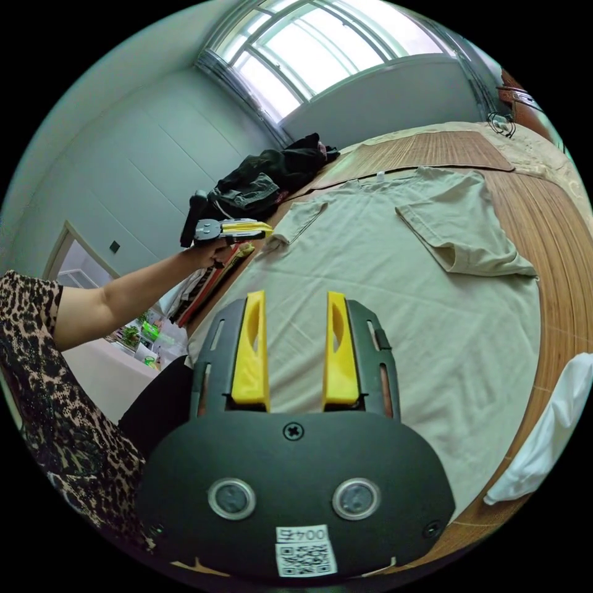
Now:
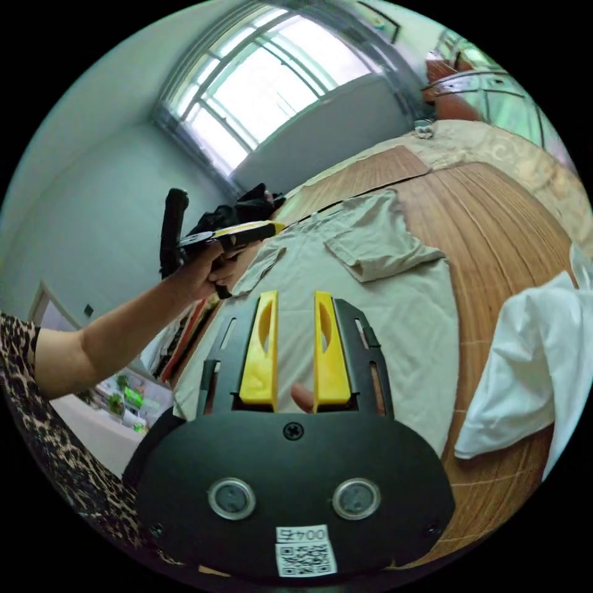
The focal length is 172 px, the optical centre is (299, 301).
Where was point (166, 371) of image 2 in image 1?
[184, 317]
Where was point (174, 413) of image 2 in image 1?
[186, 363]
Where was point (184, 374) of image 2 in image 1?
[201, 326]
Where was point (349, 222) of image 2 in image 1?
[427, 193]
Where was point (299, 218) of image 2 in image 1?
[360, 175]
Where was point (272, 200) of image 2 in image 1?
[325, 152]
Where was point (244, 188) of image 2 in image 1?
[293, 138]
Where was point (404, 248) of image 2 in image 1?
[497, 248]
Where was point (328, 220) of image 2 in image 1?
[399, 185]
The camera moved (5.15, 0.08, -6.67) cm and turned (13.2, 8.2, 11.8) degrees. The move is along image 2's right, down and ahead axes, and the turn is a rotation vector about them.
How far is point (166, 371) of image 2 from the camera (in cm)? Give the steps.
In image 1: (184, 317)
Lens distortion: too large to triangulate
Depth ≈ 51.9 cm
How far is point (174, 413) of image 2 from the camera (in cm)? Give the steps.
In image 1: (186, 363)
Lens distortion: too large to triangulate
Depth ≈ 39.0 cm
